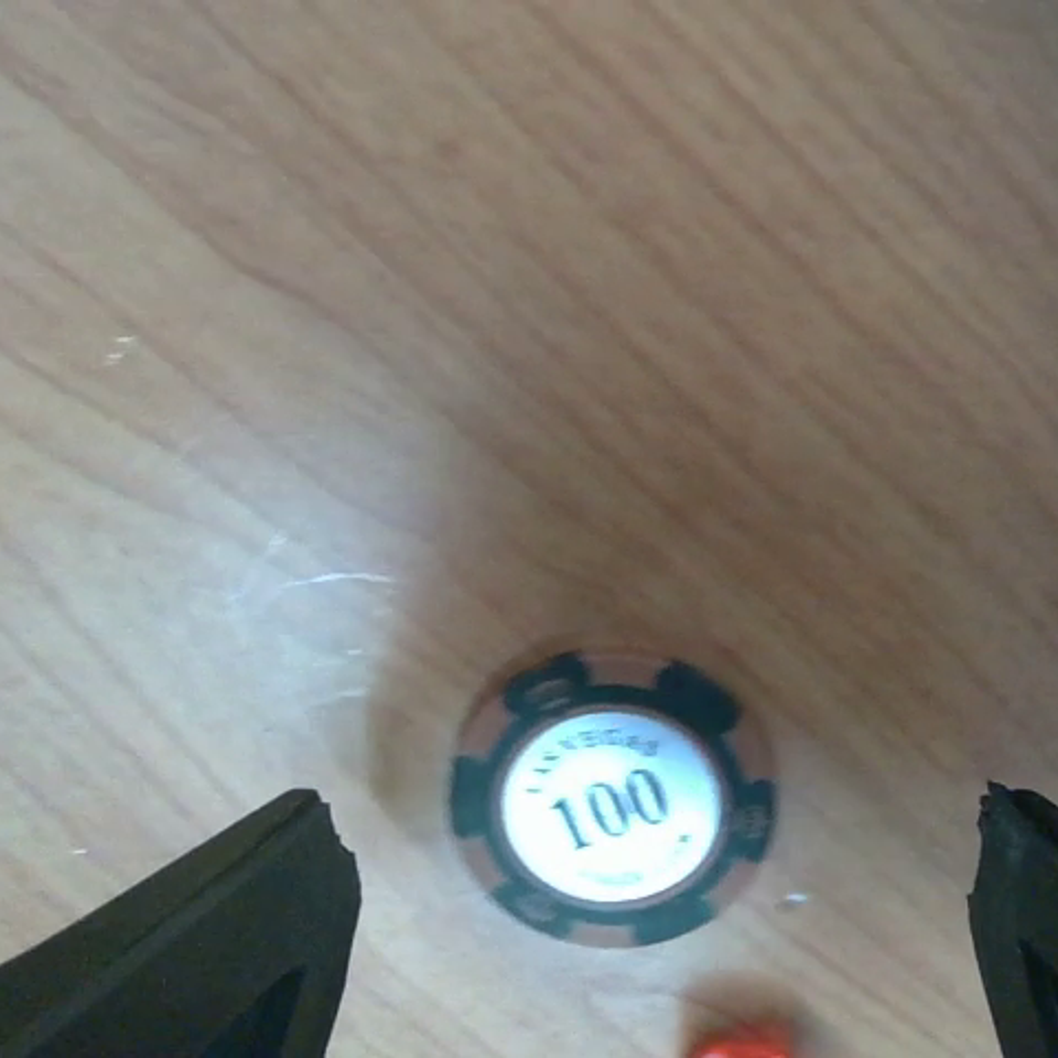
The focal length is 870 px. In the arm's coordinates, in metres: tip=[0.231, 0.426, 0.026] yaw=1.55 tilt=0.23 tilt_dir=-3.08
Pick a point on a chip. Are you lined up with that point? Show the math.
Chip: at (611, 772)
Going straight down, the gripper lands at: (660, 792)
Error right in the picture ≈ -0.006 m
Error up in the picture ≈ 0.003 m
Picture right, in the arm's axes = (cos(yaw), sin(yaw)) = (cos(1.55), sin(1.55)) = (0.021, 1.000)
Picture up, in the arm's axes = (-sin(yaw), cos(yaw)) = (-1.000, 0.021)
Move = error right × picture right + error up × picture up = -0.006 × (0.021, 1.000) + 0.003 × (-1.000, 0.021) = (-0.003, -0.006) m
New position = tip + move = (0.231, 0.426) + (-0.003, -0.006) = (0.228, 0.420) m
Distance to move = √((-0.003)² + (-0.006)²) = 0.007 m
Lined up (within 0.02 m)? 0.007 < 0.02, so yes
